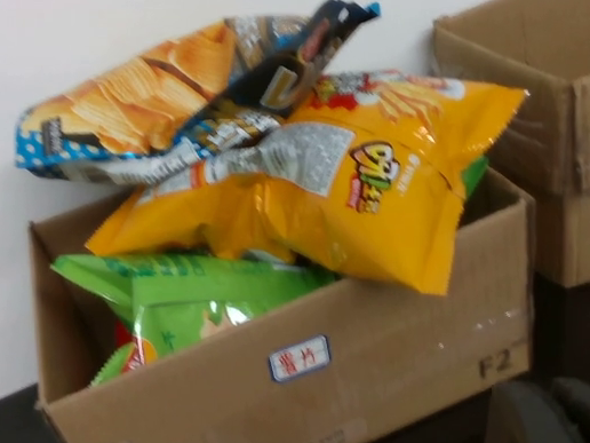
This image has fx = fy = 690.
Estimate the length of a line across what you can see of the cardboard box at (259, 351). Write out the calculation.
Real size ≈ 32.9 cm
Opposite edges: (39, 366), (529, 334)
Size in the image = √((529 − 39)² + (366 − 334)²) = 491 px
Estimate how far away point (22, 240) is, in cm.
54.8
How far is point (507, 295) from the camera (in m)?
0.46
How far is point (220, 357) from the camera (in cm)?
37.8
